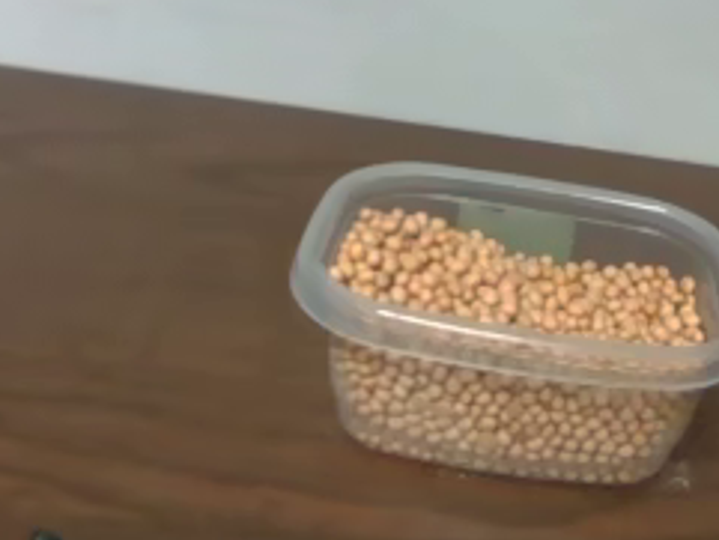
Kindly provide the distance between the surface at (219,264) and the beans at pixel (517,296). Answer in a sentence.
distance from the surface at (219,264) to the beans at pixel (517,296) is roughly 16.6 cm

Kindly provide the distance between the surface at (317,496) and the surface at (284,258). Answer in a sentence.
distance from the surface at (317,496) to the surface at (284,258) is roughly 15.8 cm

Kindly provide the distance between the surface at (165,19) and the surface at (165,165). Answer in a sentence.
distance from the surface at (165,19) to the surface at (165,165) is roughly 11.3 cm

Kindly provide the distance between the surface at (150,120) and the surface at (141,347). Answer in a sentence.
distance from the surface at (150,120) to the surface at (141,347) is roughly 22.2 cm

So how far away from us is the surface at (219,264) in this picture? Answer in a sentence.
The surface at (219,264) is at a depth of 46.3 cm.

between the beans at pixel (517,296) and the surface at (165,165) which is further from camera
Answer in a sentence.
In terms of distance to the camera, between the beans at pixel (517,296) and the surface at (165,165) the larger belongs to the surface at (165,165).

